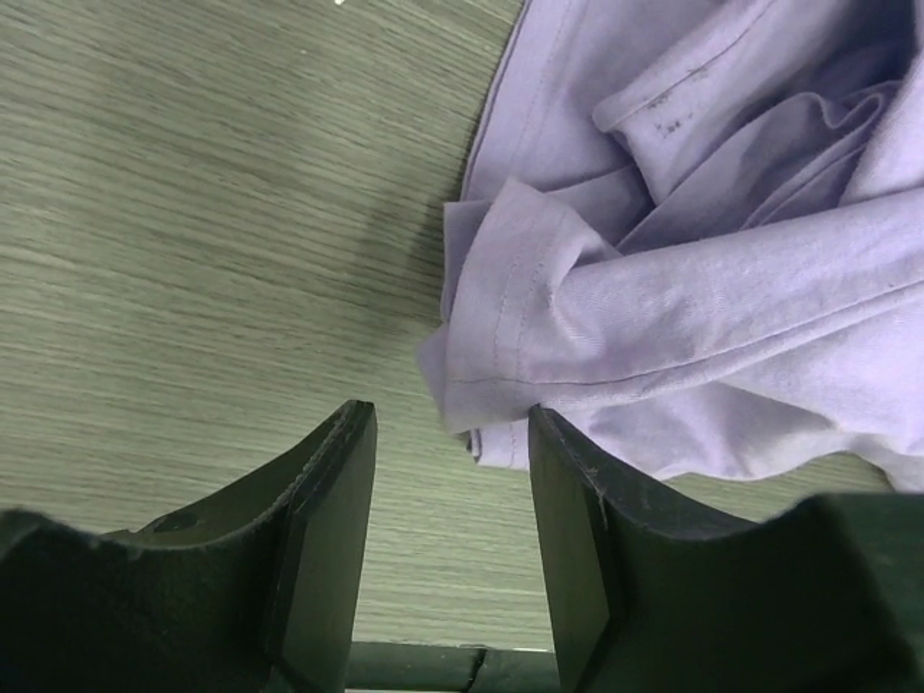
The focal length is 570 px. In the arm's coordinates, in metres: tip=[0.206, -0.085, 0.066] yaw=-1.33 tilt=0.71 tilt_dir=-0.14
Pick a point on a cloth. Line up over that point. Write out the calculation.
Cloth: at (685, 227)
Going straight down, the gripper lands at: (424, 390)
Offset right in the picture ≈ 0.089 m
Offset up in the picture ≈ 0.049 m
Picture right, in the arm's axes = (cos(yaw), sin(yaw)) = (cos(-1.33), sin(-1.33)) = (0.238, -0.971)
Picture up, in the arm's axes = (-sin(yaw), cos(yaw)) = (0.971, 0.238)
Move = offset right × picture right + offset up × picture up = 0.089 × (0.238, -0.971) + 0.049 × (0.971, 0.238) = (0.069, -0.075) m
New position = tip + move = (0.206, -0.085) + (0.069, -0.075) = (0.275, -0.160) m
Distance to move = √(0.069² + (-0.075)²) = 0.102 m
Already lined up (within 0.02 m)? 0.102 ≥ 0.02, so no
